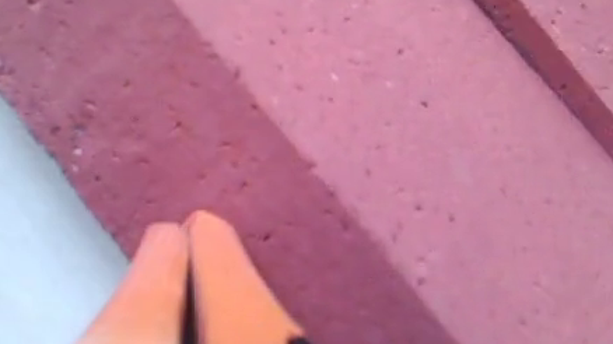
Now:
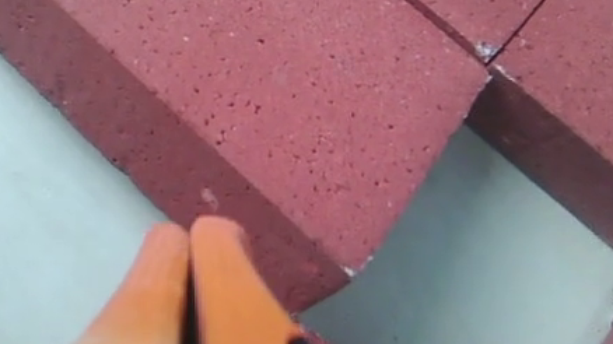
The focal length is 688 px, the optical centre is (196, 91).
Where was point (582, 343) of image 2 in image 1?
out of view
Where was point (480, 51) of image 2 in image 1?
out of view
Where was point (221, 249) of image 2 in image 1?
on the gripper
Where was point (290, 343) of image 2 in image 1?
on the gripper
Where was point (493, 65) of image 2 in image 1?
out of view
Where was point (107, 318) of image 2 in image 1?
on the gripper
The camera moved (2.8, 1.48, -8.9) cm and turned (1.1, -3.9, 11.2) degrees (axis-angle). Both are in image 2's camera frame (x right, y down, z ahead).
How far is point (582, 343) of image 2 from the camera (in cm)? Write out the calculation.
Same point in image 1: out of view, so can't triangulate
Estimated depth ≈ 28.0 cm
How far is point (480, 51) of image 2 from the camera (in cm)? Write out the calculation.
Same point in image 1: out of view, so can't triangulate
Estimated depth ≈ 26.4 cm
